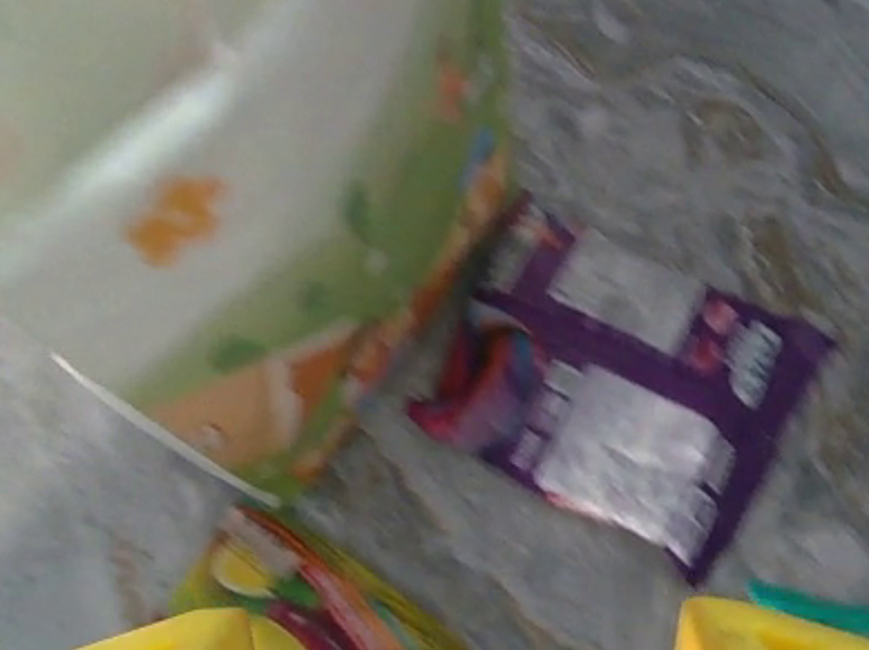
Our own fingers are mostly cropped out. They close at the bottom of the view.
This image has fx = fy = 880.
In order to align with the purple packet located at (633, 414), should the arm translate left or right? Right.
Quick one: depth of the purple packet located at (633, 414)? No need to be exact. 38 cm.
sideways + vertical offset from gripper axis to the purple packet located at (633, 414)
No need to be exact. Right by 8 cm / down by 13 cm.
